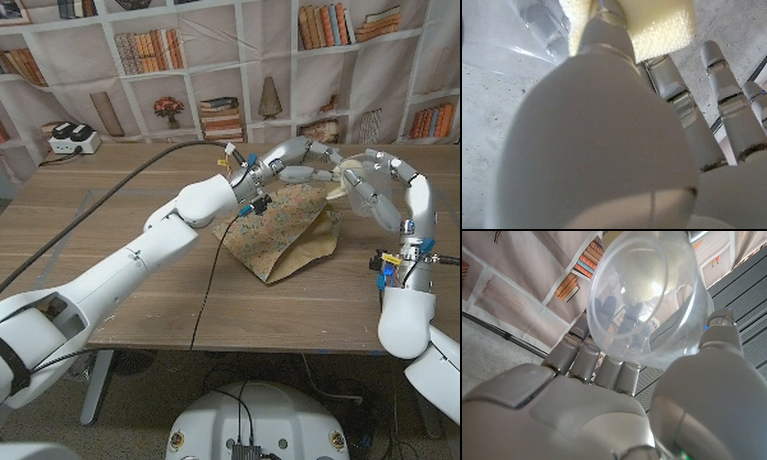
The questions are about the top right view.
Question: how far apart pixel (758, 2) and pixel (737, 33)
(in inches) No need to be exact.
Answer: 4

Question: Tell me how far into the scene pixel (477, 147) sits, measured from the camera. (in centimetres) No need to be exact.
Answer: 98

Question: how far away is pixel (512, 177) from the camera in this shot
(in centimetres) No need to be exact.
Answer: 5

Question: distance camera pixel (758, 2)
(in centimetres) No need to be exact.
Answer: 69

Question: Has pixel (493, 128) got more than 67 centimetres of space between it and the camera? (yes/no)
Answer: yes

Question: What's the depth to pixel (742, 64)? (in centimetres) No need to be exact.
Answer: 80

